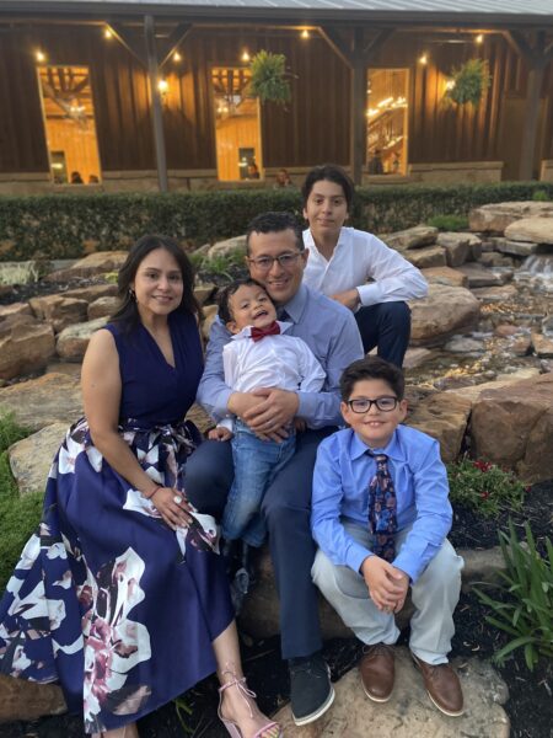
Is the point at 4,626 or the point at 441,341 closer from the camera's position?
the point at 4,626

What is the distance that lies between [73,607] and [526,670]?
1.63 m

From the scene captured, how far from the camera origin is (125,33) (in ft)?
29.3

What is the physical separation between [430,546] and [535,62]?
462 inches

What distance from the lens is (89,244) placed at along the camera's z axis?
8.48 metres

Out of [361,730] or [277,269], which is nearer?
[361,730]

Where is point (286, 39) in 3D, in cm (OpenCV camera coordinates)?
(23, -730, 1241)

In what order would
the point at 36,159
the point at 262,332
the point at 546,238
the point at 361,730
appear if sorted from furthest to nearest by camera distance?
the point at 36,159, the point at 546,238, the point at 262,332, the point at 361,730

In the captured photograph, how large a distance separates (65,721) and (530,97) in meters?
12.3

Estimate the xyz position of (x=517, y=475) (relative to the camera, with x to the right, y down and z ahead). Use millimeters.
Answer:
(1193, 525, 2762)

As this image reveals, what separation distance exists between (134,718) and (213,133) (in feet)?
41.1

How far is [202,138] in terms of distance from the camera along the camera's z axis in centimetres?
1252

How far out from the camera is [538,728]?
1807 millimetres

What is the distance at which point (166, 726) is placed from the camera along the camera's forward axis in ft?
6.46

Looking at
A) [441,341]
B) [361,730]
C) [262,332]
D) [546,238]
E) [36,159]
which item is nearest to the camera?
[361,730]

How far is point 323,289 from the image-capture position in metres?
2.94

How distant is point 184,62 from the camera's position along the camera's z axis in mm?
12094

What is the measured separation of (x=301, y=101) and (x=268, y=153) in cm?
140

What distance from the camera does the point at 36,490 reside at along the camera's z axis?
2748mm

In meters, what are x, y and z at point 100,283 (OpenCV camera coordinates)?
(-2.09, -1.01, 6.62)

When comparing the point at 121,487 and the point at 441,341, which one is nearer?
the point at 121,487

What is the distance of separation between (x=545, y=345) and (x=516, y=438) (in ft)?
8.53

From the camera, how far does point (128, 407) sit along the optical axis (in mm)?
2164
